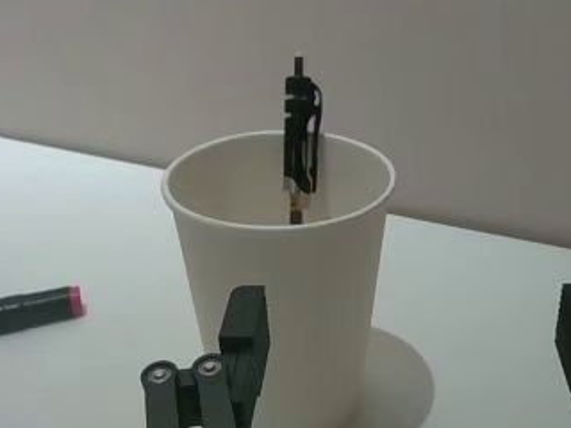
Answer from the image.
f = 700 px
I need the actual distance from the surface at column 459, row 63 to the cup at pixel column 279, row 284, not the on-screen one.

My estimate is 22.7 cm.

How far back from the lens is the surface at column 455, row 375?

The camera is 33.2 cm from the surface at column 455, row 375.

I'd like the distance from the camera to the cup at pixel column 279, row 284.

Looks like 24.7 cm.

